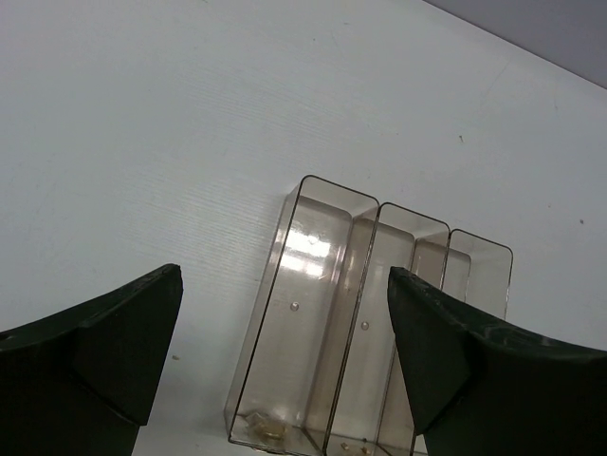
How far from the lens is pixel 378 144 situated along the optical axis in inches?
16.86

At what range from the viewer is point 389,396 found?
38.4 cm

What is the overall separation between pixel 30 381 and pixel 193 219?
301 mm

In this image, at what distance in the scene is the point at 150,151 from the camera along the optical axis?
360 mm

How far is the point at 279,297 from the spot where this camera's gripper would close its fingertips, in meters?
0.226

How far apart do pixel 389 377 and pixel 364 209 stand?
177 millimetres

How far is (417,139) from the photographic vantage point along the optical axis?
443 millimetres

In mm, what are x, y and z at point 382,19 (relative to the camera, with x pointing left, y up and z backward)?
(-107, 262, -457)

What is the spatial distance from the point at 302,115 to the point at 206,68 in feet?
0.365

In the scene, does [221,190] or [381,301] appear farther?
[381,301]

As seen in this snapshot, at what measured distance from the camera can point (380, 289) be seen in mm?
400

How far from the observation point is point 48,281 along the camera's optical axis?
12.60 inches

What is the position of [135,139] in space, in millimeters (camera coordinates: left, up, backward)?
(156, 89, -358)

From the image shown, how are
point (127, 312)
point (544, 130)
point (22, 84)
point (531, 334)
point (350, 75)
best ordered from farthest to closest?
1. point (544, 130)
2. point (350, 75)
3. point (22, 84)
4. point (127, 312)
5. point (531, 334)

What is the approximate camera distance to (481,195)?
45.5 cm

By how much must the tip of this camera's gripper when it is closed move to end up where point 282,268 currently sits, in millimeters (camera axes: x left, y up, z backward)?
(9, -20, -227)

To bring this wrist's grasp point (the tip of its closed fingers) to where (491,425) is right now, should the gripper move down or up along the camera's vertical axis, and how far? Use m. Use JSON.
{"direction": "down", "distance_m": 0.020}

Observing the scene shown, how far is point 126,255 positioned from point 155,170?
8.5 centimetres

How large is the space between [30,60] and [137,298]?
1.175ft

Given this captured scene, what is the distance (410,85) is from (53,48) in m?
0.384

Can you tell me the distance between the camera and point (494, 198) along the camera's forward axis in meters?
0.460

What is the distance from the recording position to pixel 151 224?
350mm

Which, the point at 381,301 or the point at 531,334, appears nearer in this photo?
the point at 531,334

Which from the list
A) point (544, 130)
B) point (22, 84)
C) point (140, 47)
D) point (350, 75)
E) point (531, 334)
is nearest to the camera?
point (531, 334)

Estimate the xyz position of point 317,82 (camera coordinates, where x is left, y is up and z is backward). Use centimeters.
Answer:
(-2.4, 16.9, -42.0)

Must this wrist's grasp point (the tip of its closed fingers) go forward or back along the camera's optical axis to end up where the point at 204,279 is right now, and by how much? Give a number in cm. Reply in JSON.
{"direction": "forward", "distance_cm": 20.5}

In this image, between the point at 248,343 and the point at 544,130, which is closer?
the point at 248,343
